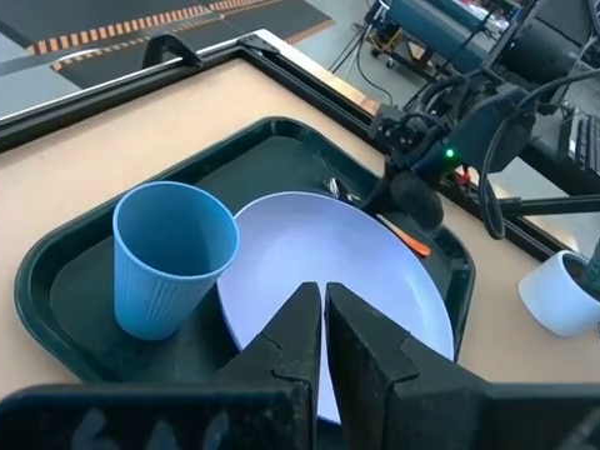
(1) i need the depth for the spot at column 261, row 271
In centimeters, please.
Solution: Its depth is about 41.9 centimeters.
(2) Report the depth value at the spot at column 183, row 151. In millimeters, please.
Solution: Its depth is about 516 millimeters.
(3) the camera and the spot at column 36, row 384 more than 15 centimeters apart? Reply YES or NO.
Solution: YES
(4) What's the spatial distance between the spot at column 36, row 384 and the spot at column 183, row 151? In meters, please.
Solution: It comes to 0.319 meters.
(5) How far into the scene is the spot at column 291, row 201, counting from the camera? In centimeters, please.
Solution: 47.5 centimeters.
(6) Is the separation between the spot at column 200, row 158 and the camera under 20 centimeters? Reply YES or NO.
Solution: NO
